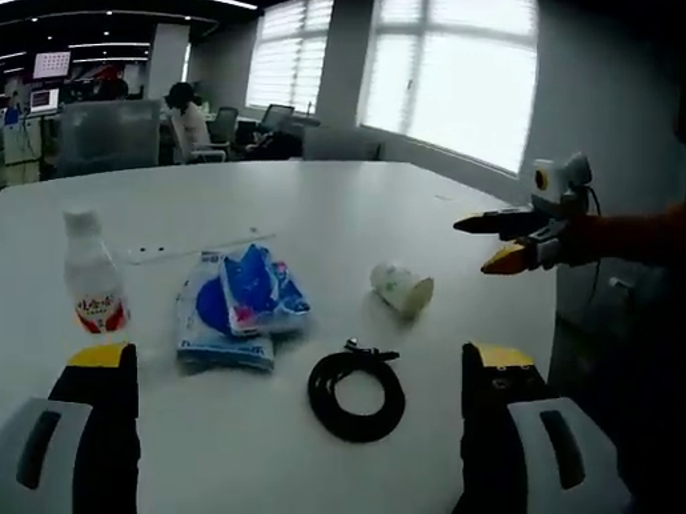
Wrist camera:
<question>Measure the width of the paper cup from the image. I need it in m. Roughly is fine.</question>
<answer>0.05 meters</answer>
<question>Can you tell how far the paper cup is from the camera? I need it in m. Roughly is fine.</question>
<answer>0.37 meters</answer>
